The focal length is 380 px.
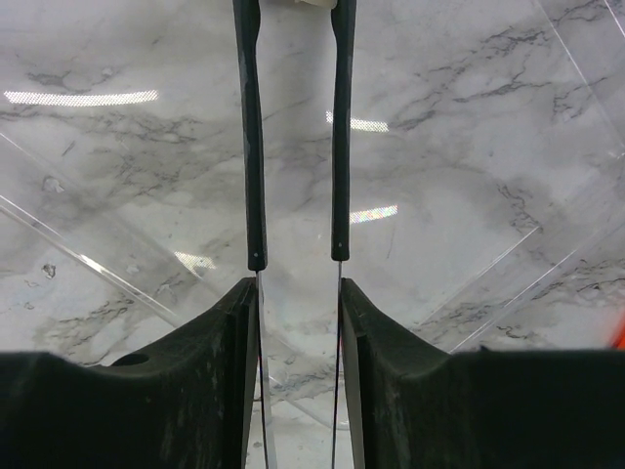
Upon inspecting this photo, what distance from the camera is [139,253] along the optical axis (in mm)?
194

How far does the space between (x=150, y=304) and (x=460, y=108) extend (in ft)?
0.616

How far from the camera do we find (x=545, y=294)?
0.230 meters

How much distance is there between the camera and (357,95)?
0.576ft

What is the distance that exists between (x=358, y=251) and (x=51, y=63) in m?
0.164

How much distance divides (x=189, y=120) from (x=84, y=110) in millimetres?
45

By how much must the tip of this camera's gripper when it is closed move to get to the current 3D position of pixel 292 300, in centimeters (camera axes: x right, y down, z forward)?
(-0.7, 1.6, 6.5)

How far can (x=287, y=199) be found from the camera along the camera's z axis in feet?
0.628

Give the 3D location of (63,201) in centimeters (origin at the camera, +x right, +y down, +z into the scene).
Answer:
(-12.0, -1.7, 18.1)

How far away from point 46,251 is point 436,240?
20.1 centimetres

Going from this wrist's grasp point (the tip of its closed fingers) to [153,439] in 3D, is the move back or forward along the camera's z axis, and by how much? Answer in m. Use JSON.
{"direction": "back", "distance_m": 0.093}

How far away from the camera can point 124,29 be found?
157 mm

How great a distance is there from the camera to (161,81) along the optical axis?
0.165m

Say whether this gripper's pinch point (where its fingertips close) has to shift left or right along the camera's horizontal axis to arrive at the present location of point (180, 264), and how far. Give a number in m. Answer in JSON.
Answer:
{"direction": "left", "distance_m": 0.065}

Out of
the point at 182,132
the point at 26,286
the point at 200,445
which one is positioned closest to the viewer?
the point at 200,445

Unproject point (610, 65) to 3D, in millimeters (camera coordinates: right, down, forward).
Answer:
(142, -82, 182)

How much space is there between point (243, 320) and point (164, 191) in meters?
0.104

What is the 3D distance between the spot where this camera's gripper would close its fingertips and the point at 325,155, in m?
0.070

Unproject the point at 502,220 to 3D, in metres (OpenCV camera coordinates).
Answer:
(0.102, -0.009, 0.208)

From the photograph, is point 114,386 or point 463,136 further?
point 463,136

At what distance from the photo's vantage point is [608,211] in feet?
0.697

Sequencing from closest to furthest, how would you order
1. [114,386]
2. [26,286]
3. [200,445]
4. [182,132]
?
[114,386], [200,445], [182,132], [26,286]

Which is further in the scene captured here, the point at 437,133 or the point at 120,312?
the point at 120,312

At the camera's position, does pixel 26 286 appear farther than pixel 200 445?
Yes

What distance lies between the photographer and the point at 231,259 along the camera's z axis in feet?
0.659

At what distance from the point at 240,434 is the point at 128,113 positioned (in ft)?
0.466

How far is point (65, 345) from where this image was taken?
0.691ft
